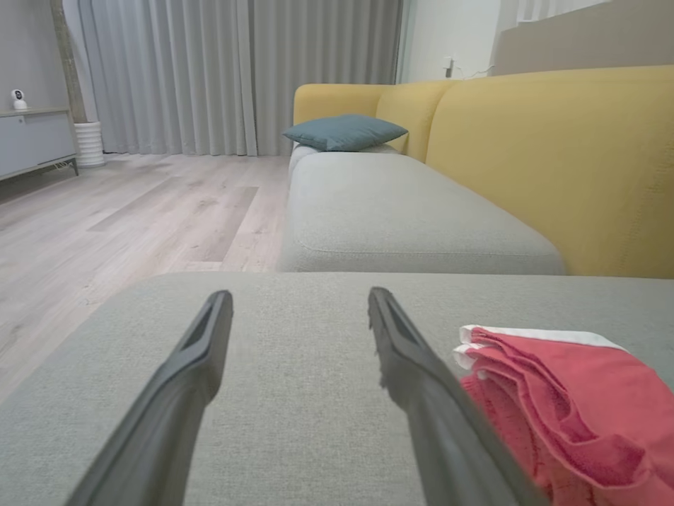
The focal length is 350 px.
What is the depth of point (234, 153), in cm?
371.5
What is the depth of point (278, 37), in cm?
325.9
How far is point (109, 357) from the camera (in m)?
0.33
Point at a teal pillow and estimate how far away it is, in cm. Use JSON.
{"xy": [344, 132], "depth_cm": 166.3}
